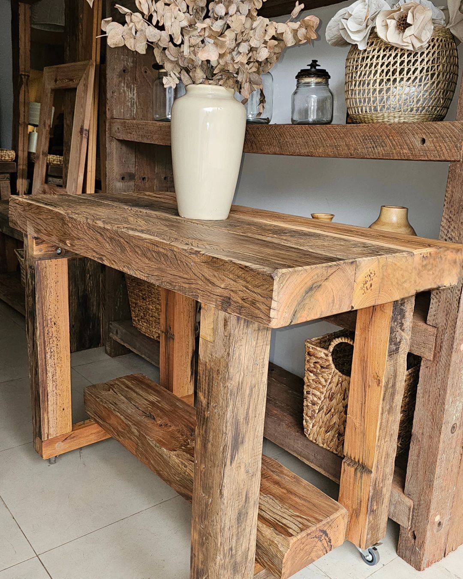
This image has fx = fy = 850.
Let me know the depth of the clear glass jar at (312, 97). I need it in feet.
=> 8
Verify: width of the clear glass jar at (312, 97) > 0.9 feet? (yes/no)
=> no
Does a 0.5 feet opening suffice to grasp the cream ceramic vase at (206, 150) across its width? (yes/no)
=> no
